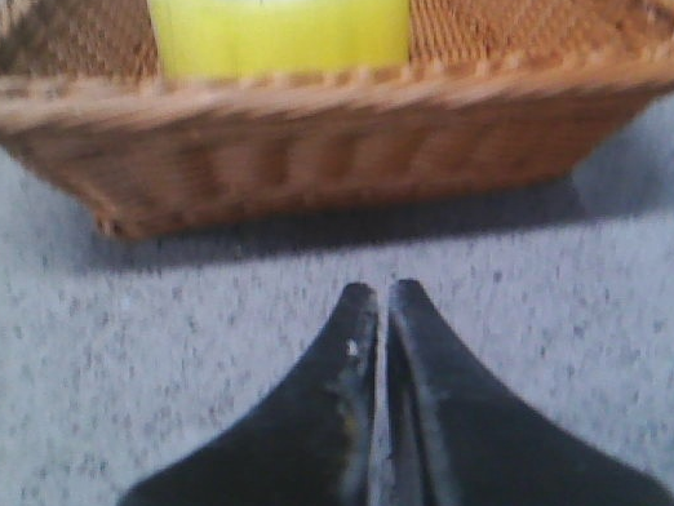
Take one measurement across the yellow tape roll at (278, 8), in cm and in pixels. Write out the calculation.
Physical span ~ 10.2 cm
Edges: (151, 17), (410, 1)
Span in the image = sqrt((410 - 151)**2 + (17 - 1)**2) = 259 px
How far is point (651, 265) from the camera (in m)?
0.20
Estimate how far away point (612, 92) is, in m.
0.18
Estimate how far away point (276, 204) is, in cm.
21.2
